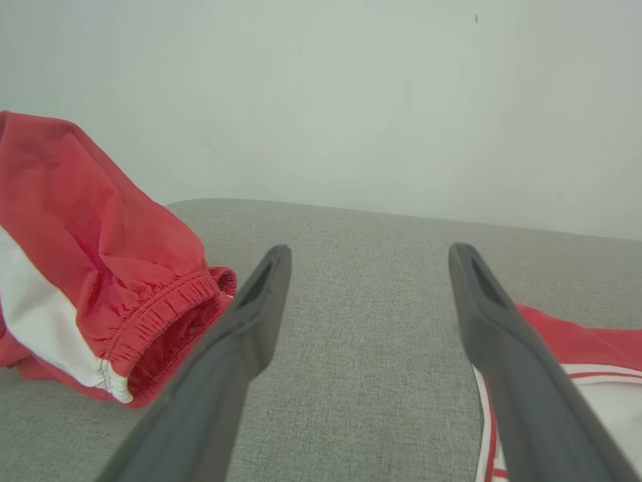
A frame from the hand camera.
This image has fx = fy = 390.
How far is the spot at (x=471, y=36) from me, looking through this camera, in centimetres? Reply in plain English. The spot at (x=471, y=36) has a depth from the camera of 53.0 centimetres.
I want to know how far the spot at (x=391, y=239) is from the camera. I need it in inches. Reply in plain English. The spot at (x=391, y=239) appears at a camera distance of 16.2 inches.
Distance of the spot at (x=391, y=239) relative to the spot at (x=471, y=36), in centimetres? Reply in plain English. The straight-line distance between the spot at (x=471, y=36) and the spot at (x=391, y=239) is 34.4 centimetres.
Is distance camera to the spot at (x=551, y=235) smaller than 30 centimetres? No
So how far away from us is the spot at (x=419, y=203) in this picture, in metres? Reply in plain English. The estimated depth of the spot at (x=419, y=203) from the camera is 0.648 metres.
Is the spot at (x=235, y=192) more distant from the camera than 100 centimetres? No
